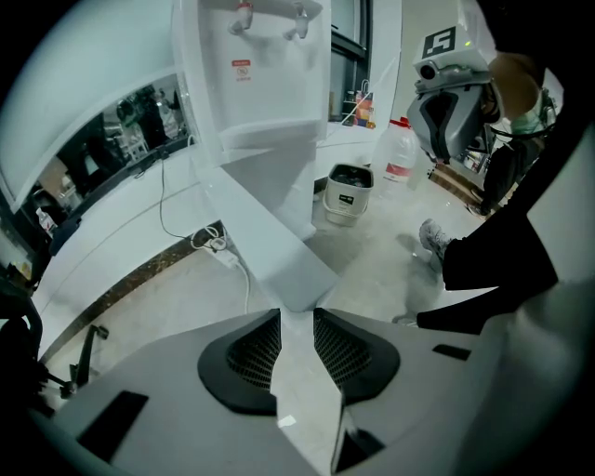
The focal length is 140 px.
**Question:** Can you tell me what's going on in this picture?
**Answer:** A fisheye view from a gripper shows a white water dispenser with two taps, a small bin and a large plastic jug on a pale floor, with a person's leg and another white device on the right.

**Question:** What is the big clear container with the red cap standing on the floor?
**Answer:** A large plastic water jug.

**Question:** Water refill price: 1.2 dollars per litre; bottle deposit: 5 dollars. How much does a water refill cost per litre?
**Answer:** A water refill costs 1.2 dollars per litre.

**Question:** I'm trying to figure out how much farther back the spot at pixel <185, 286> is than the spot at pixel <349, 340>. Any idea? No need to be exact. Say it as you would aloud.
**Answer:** four hundred four millimetres

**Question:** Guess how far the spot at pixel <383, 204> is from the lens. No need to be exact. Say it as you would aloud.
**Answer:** seven hundred ninety-one millimetres

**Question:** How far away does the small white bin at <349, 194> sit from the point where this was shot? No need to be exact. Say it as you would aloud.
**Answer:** five hundred thirty-five millimetres

